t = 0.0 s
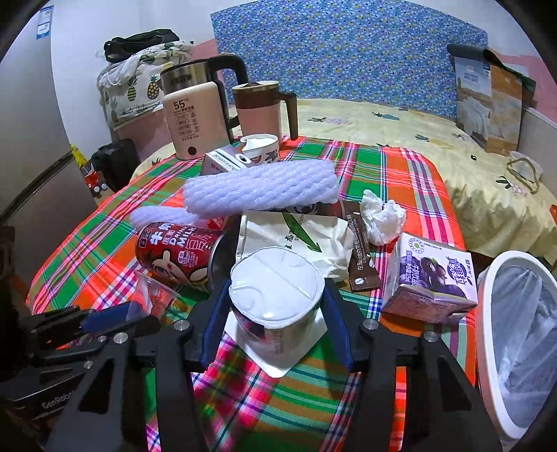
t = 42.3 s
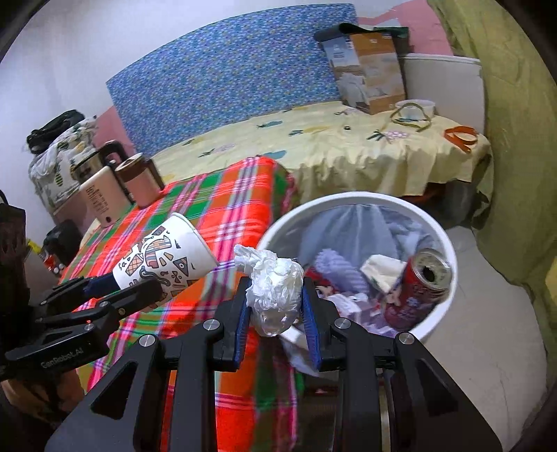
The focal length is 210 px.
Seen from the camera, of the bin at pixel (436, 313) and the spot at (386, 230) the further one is the spot at (386, 230).
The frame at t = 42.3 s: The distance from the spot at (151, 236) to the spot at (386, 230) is thirty centimetres.
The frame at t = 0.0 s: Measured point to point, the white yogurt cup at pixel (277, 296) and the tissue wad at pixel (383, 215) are twelve centimetres apart.
